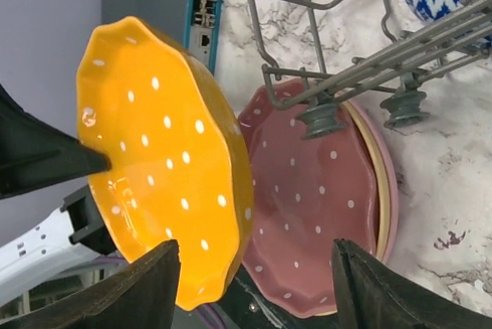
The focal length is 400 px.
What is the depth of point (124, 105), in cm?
28.8
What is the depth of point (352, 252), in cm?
12.6
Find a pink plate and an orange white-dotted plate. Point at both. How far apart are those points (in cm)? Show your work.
Pink plate: pixel (315, 185), depth ≈ 31.9 cm
Orange white-dotted plate: pixel (155, 112), depth ≈ 26.0 cm
Difference across the image ≈ 12.2 cm
Depth difference = 31.9 - 26.0 = 5.9 cm
Straight-line distance = √(difference across the image² + depth difference²) = √(12.2² + 5.9²) = 13.6 cm
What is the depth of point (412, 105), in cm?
24.8
